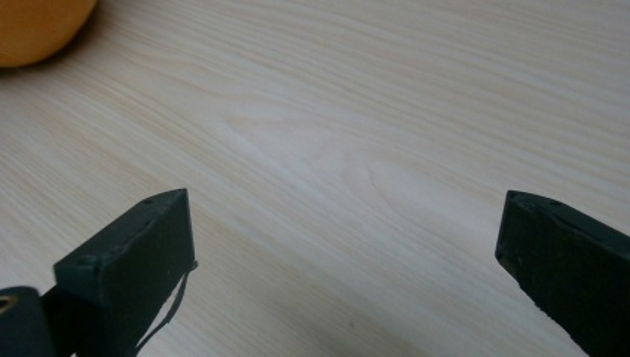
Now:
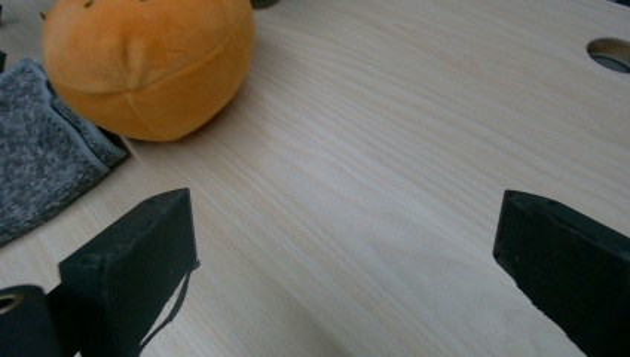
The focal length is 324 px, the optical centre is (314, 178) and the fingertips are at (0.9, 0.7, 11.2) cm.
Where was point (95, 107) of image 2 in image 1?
out of view
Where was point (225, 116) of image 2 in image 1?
[84, 40]
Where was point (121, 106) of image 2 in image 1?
out of view
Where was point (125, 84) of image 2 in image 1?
out of view
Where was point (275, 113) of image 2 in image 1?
[148, 36]
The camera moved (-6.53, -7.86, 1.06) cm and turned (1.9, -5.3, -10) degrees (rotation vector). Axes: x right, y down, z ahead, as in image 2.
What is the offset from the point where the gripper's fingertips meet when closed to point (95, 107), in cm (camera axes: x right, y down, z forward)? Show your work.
In image 1: out of view, so can't triangulate
Depth: about 17.8 cm
Right of the camera = (x - centre x) * depth / focal length = (95 - 314) * 17.8 / 324 = -12.0 cm
Down from the camera = (y - centre y) * depth / focal length = (107 - 178) * 17.8 / 324 = -3.9 cm
Offset = (right, down, depth) - fingertips = (-12.0, -3.9, 17.8) - (0.9, 0.7, 11.2) = (-12.9, -4.6, 6.6) cm
Between the fingers? no
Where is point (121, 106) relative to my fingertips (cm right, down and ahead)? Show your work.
In image 1: out of view, so can't triangulate
Depth: about 17.8 cm
Right of the camera = (x - centre x) * depth / focal length = (121 - 314) * 17.8 / 324 = -10.6 cm
Down from the camera = (y - centre y) * depth / focal length = (106 - 178) * 17.8 / 324 = -4.0 cm
Offset = (right, down, depth) - fingertips = (-10.6, -4.0, 17.8) - (0.9, 0.7, 11.2) = (-11.5, -4.7, 6.6) cm
Between the fingers? no
